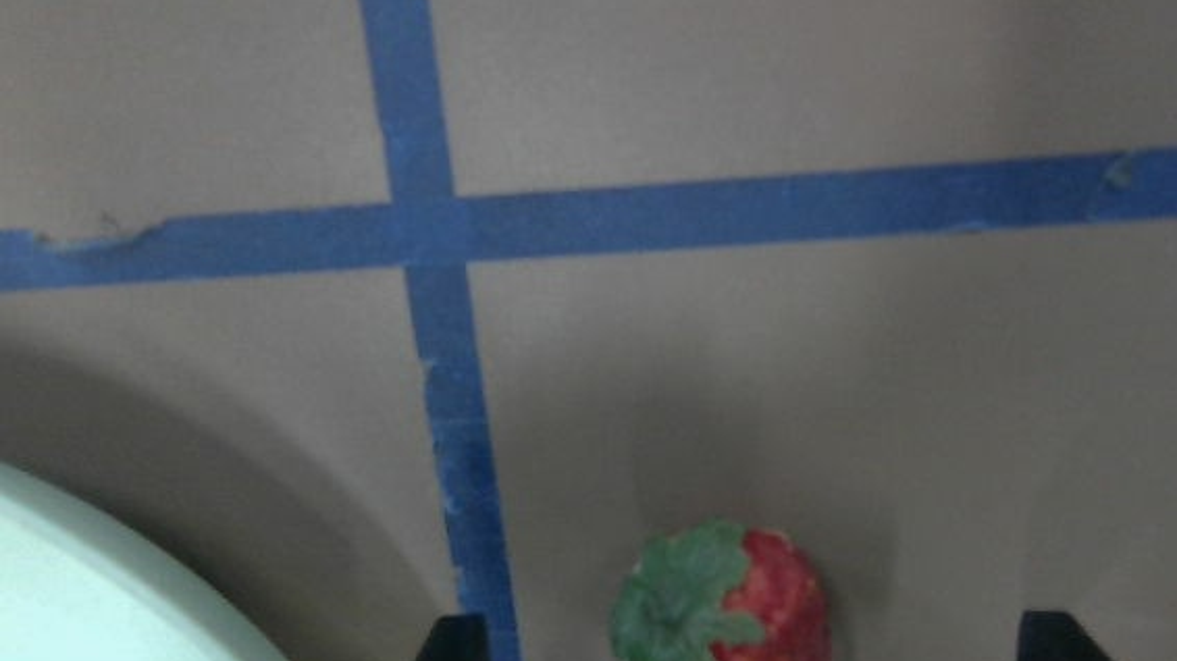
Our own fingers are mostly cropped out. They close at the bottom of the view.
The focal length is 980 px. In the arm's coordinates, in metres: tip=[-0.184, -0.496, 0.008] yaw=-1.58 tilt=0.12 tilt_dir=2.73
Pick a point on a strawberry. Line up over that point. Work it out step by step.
Strawberry: pixel (718, 620)
Where the gripper would land: (752, 656)
Offset right in the picture ≈ -0.005 m
Offset up in the picture ≈ 0.018 m
Picture right, in the arm's axes = (cos(yaw), sin(yaw)) = (cos(-1.58), sin(-1.58)) = (-0.009, -1.000)
Picture up, in the arm's axes = (-sin(yaw), cos(yaw)) = (1.000, -0.009)
Move = offset right × picture right + offset up × picture up = -0.005 × (-0.009, -1.000) + 0.018 × (1.000, -0.009) = (0.018, 0.005) m
Goal = tip + move = (-0.184, -0.496) + (0.018, 0.005) = (-0.166, -0.491) m
Length of the move = √(0.018² + 0.005²) = 0.019 m
Lined up already (within 0.02 m)? 0.019 < 0.02, so yes
